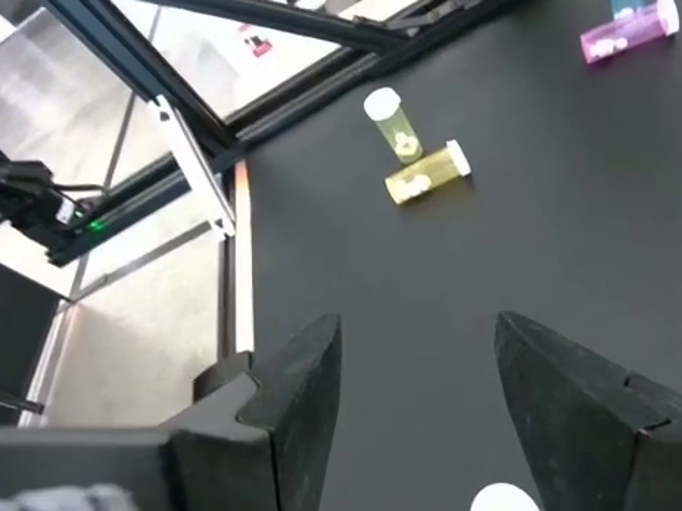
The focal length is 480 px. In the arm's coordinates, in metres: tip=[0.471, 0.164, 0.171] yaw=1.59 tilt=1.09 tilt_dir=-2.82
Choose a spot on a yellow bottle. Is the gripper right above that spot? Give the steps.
Yellow bottle: pixel (444, 165)
Going straight down, the gripper lands at: (568, 477)
Gap right in the image: about -0.036 m
Gap up in the image: about 0.218 m
Image right, in the arm's axes = (cos(yaw), sin(yaw)) = (cos(1.59), sin(1.59)) = (-0.019, 1.000)
Image up, in the arm's axes = (-sin(yaw), cos(yaw)) = (-1.000, -0.019)
Move = gap right * image right + gap up * image up = -0.036 * (-0.019, 1.000) + 0.218 * (-1.000, -0.019) = (-0.217, -0.040) m
New position = tip + move = (0.471, 0.164) + (-0.217, -0.040) = (0.254, 0.124) m
Length of the move = sqrt((-0.217)^2 + (-0.040)^2) = 0.221 m
Lined up (within 0.02 m)? 0.221 >= 0.02, so no
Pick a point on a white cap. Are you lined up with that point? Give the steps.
White cap: pixel (380, 105)
Going straight down, the gripper lands at: (568, 477)
Gap right in the image: about -0.067 m
Gap up in the image: about 0.260 m
Image right, in the arm's axes = (cos(yaw), sin(yaw)) = (cos(1.59), sin(1.59)) = (-0.019, 1.000)
Image up, in the arm's axes = (-sin(yaw), cos(yaw)) = (-1.000, -0.019)
Move = gap right * image right + gap up * image up = -0.067 * (-0.019, 1.000) + 0.260 * (-1.000, -0.019) = (-0.259, -0.072) m
New position = tip + move = (0.471, 0.164) + (-0.259, -0.072) = (0.212, 0.092) m
Length of the move = sqrt((-0.259)^2 + (-0.072)^2) = 0.269 m
Lined up (within 0.02 m)? 0.269 >= 0.02, so no
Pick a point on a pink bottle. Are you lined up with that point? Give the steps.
Pink bottle: pixel (645, 24)
Going straight down, the gripper lands at: (568, 477)
Gap right in the image: about 0.127 m
Gap up in the image: about 0.288 m
Image right, in the arm's axes = (cos(yaw), sin(yaw)) = (cos(1.59), sin(1.59)) = (-0.019, 1.000)
Image up, in the arm's axes = (-sin(yaw), cos(yaw)) = (-1.000, -0.019)
Move = gap right * image right + gap up * image up = 0.127 * (-0.019, 1.000) + 0.288 * (-1.000, -0.019) = (-0.290, 0.122) m
New position = tip + move = (0.471, 0.164) + (-0.290, 0.122) = (0.181, 0.286) m
Length of the move = sqrt((-0.290)^2 + 0.122^2) = 0.315 m
Lined up (within 0.02 m)? 0.315 >= 0.02, so no
